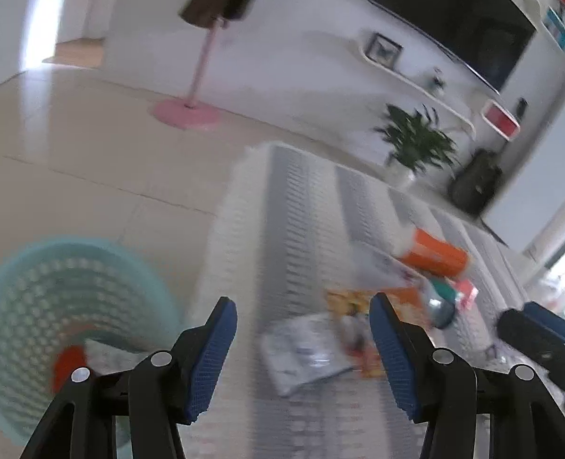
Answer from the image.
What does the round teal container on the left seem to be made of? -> It seems to be made of plastic.
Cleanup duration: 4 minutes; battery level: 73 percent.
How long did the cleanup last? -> The cleanup lasted 4 minutes.
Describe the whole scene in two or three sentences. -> A pile of wrappers and other small items lies on a striped mat or rug on a pale, glossy floor, with a round teal container to the left. Dark gripper fingers reach in from the bottom and right edges. Behind them are a green plant, a pale wall with a shelf, and a dark screen.
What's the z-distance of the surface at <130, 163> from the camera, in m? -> 0.948m
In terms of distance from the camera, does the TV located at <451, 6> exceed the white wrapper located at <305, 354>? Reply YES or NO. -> YES
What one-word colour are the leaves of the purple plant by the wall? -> Green
